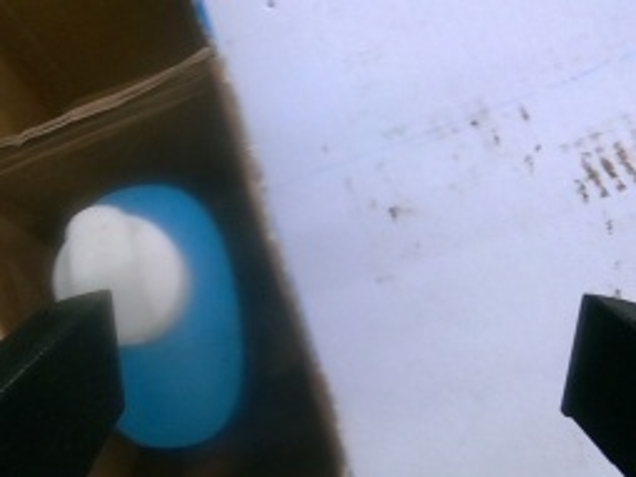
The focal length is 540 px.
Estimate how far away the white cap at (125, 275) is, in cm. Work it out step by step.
Actual size ≈ 3.4 cm
Edges: (65, 232), (179, 314)
Size in pixels = √((179 − 65)² + (314 − 232)²) = 140 px
Depth = focal length × actual size / size in pixels = 540 × 3.4 / 140 = 13.1 cm
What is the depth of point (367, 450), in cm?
32.0
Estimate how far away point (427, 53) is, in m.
0.338
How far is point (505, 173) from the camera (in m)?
0.332
